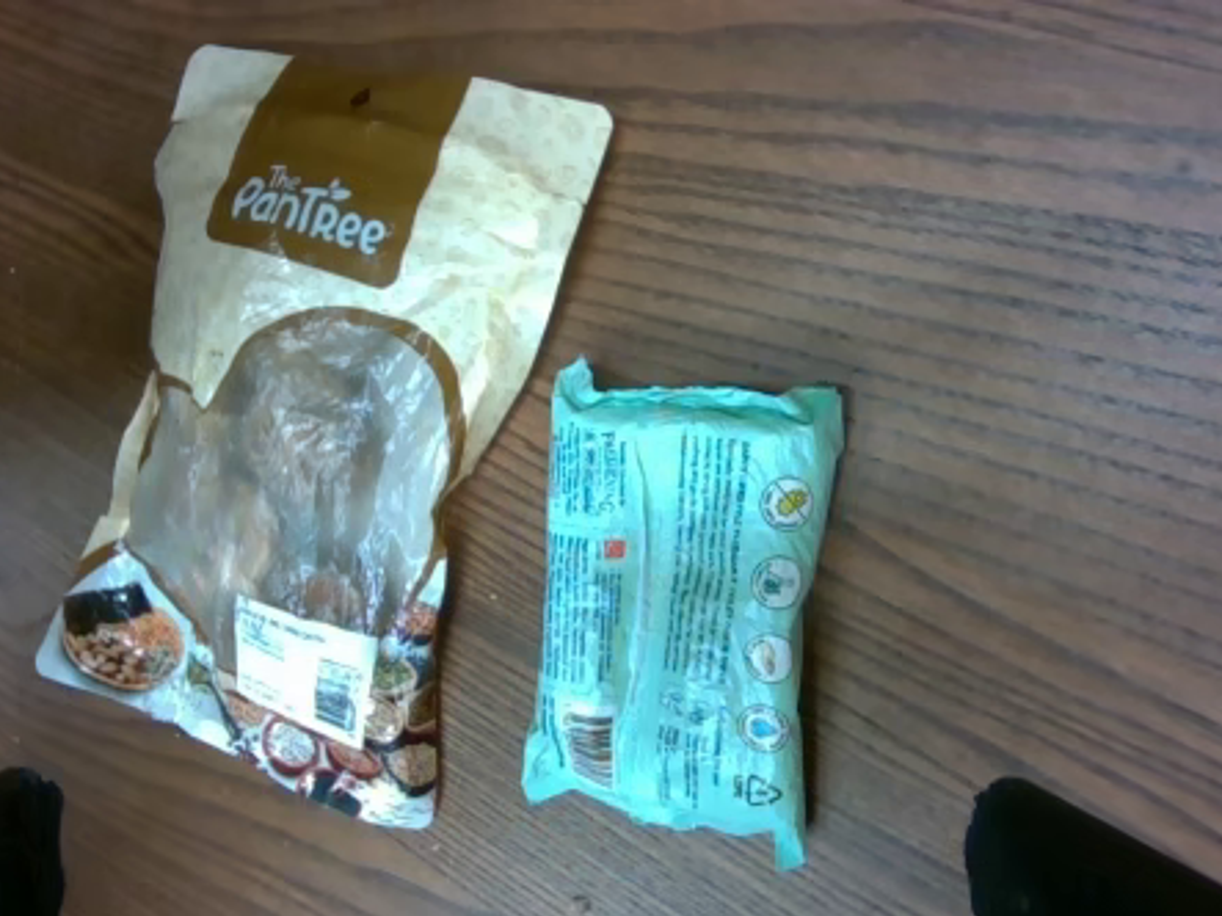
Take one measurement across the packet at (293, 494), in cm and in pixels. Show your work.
True size: about 22.4 cm
Edges: (226, 752), (401, 79)
Size in pixels = sqrt((401 - 226)^2 + (752 - 79)^2) = 695 px
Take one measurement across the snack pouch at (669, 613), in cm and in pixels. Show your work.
True size: about 6.5 cm
Edges: (548, 602), (800, 626)
Size in pixels = sqrt((800 - 548)^2 + (626 - 602)^2) = 253 px
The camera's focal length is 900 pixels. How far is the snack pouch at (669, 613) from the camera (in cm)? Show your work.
Distance = focal length * true size / size in pixels = 900 * 6.5 / 253 = 23.1 cm
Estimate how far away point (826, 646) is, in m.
0.238
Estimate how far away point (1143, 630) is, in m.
0.207
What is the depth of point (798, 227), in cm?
23.3
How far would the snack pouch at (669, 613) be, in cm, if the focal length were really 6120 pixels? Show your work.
Distance = focal length * true size / size in pixels = 6120 * 6.5 / 253 = 157.2 cm
